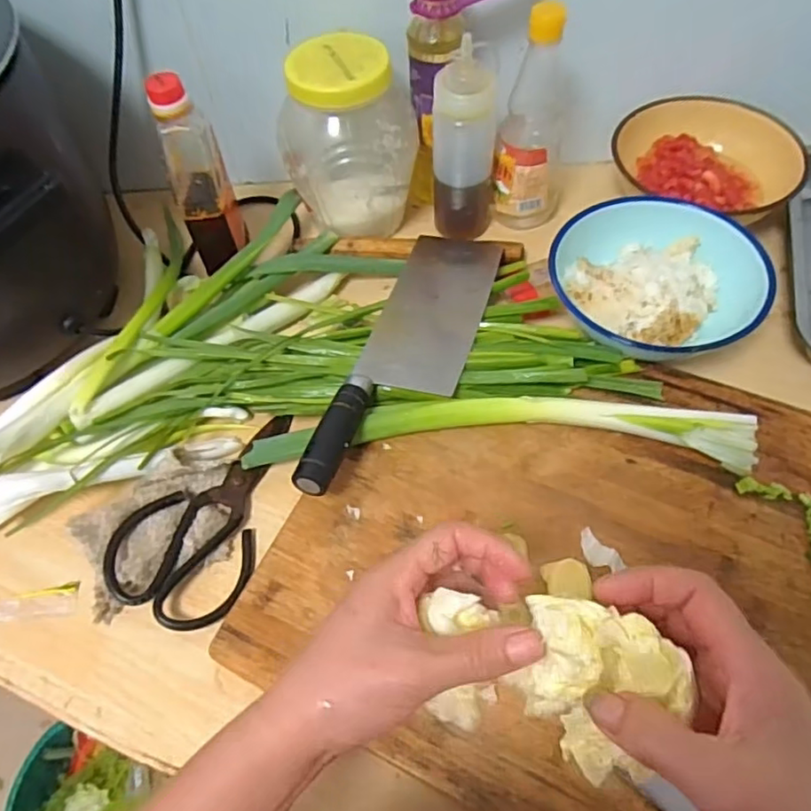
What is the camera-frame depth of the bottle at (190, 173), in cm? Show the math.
Edge pixels: (161, 71), (225, 263)
Physical size across the view ≈ 18.7 cm
Apparent size = √((225 − 161)² + (263 − 71)²) = 202 px
Focal length ≈ 600 px
Distance = focal length × physical size ÷ apparent size = 600 × 18.7 ÷ 202 = 55.5 cm
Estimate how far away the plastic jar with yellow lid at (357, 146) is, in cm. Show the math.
Edge pixels: (348, 31), (348, 236)
Physical size across the view ≈ 19.9 cm
Apparent size = 236 − 31 = 205 px
Distance = focal length × physical size ÷ apparent size = 600 × 19.9 ÷ 205 = 58.2 cm
